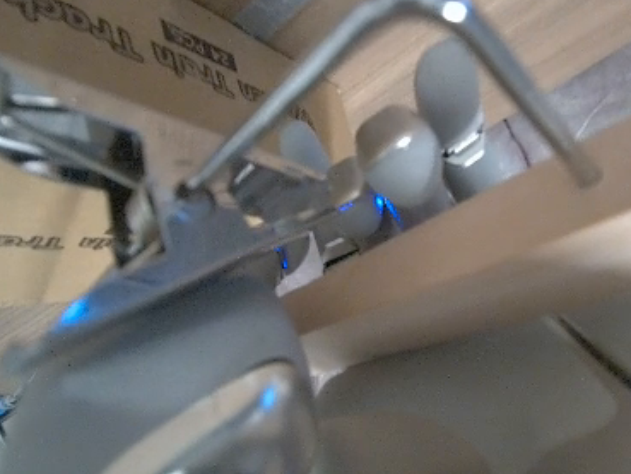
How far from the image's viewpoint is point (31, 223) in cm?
15.2

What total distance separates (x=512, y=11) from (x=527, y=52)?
0.06m

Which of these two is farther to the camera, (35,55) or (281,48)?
(281,48)

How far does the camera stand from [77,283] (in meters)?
0.21

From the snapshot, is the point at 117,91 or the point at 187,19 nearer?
the point at 117,91

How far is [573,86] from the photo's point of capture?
329 millimetres

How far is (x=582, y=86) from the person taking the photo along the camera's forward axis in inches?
12.75

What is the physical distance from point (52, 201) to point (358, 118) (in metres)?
0.19

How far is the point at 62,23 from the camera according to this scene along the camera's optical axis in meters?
0.12

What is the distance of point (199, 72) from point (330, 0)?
7.6 centimetres

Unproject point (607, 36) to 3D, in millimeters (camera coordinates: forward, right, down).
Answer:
(283, 245, -155)

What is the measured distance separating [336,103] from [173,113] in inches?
4.68

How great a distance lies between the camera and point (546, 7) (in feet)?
0.76

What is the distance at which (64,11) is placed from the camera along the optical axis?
0.398ft

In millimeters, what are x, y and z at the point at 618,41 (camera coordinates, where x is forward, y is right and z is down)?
(296, 267, -159)

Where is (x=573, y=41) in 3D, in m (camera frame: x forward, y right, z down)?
(0.275, 0.207, -0.144)

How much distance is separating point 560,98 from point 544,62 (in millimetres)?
68

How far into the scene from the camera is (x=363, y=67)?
0.23 meters

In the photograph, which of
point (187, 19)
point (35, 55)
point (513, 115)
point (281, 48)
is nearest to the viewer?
point (35, 55)

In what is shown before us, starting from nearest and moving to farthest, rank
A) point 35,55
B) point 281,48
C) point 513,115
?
1. point 35,55
2. point 281,48
3. point 513,115

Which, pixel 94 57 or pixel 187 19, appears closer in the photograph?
pixel 94 57

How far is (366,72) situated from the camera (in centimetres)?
23.8

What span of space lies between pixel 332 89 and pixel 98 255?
5.76 inches
